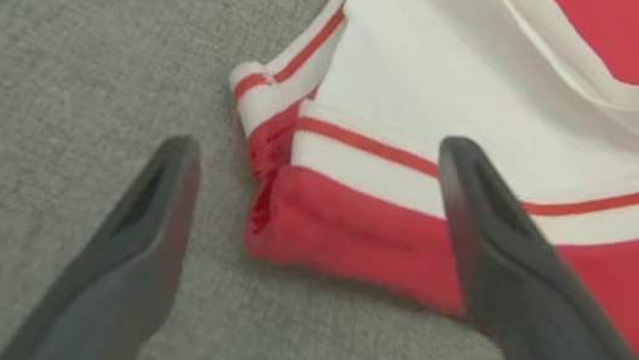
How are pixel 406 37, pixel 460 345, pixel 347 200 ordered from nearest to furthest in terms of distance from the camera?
pixel 347 200
pixel 460 345
pixel 406 37

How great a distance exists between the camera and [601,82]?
19.5 cm

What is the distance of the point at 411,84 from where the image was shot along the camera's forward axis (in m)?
0.175

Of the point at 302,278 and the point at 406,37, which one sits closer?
the point at 302,278

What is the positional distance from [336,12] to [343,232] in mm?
77

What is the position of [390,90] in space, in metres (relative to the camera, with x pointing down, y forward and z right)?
(-0.026, 0.169, 0.020)

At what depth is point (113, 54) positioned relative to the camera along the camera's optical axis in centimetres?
15.2

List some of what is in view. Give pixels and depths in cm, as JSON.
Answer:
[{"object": "garment", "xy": [619, 106], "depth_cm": 19.1}]

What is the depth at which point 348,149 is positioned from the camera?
142mm

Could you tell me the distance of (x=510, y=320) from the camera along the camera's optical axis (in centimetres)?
8.1

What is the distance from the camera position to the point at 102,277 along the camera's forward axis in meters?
0.076

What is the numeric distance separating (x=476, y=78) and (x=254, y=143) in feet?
0.273

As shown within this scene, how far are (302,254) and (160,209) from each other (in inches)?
2.33

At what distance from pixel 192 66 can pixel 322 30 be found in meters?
0.043

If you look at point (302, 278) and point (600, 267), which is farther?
point (600, 267)

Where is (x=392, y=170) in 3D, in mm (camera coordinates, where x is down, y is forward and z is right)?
(-3, 145, 18)

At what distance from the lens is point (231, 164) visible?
6.02 inches

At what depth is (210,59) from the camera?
16.4cm
